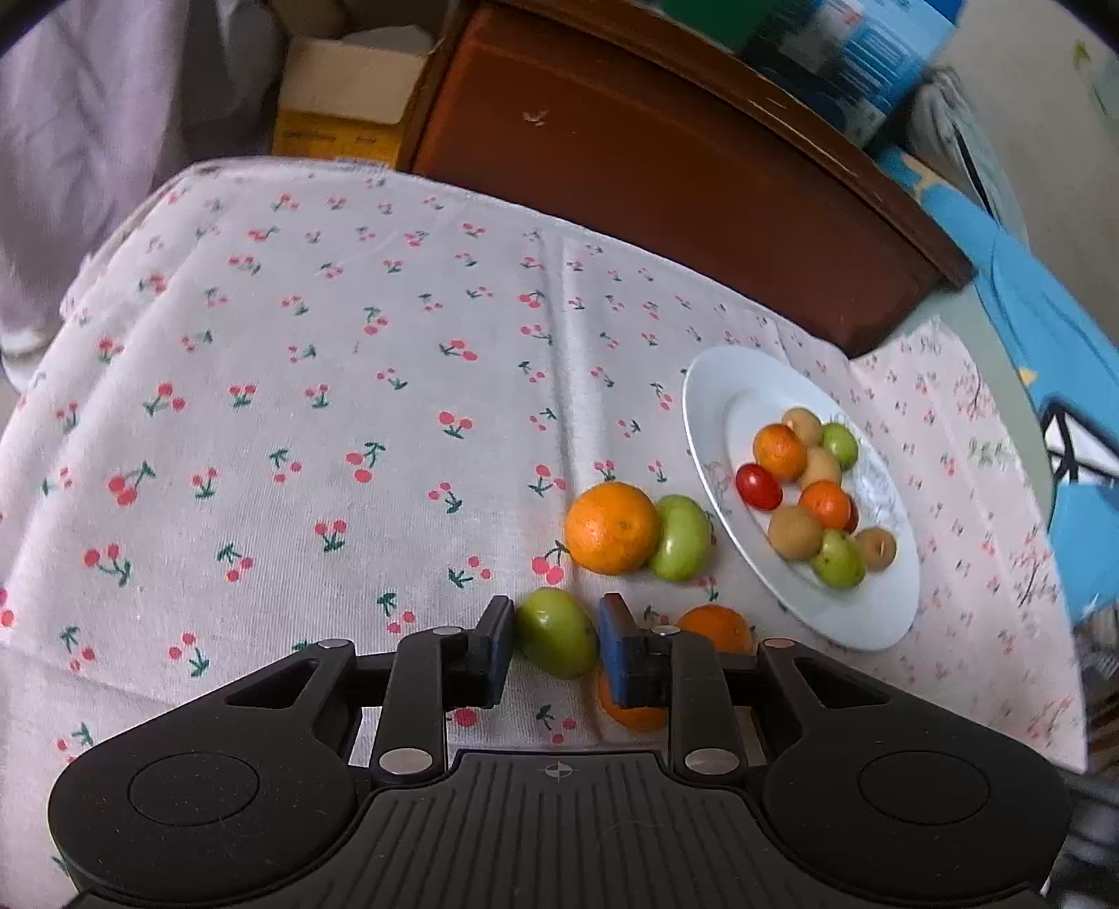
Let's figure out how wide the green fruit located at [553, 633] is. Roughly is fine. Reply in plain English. My estimate is 2 cm.
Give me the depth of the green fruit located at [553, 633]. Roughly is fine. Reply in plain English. The camera is 15 cm from the green fruit located at [553, 633].
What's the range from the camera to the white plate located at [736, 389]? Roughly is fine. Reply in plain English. About 30 cm.
